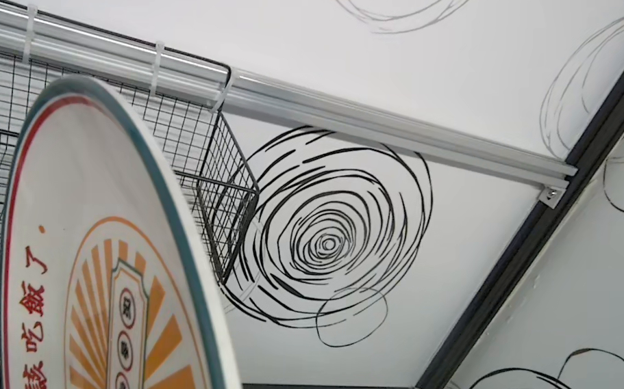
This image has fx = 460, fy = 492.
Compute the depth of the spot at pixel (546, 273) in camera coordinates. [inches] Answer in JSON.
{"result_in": 29.2}
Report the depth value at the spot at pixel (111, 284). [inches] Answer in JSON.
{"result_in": 6.1}
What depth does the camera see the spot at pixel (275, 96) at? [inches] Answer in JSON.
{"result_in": 18.9}
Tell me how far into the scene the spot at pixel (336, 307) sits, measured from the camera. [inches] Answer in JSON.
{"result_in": 28.0}
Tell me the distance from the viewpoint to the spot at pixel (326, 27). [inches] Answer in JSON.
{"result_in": 19.4}
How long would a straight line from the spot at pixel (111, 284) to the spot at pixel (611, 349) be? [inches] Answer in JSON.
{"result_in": 27.2}
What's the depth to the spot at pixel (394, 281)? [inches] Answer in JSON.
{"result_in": 28.6}
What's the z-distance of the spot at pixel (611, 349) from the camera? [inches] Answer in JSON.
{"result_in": 25.7}
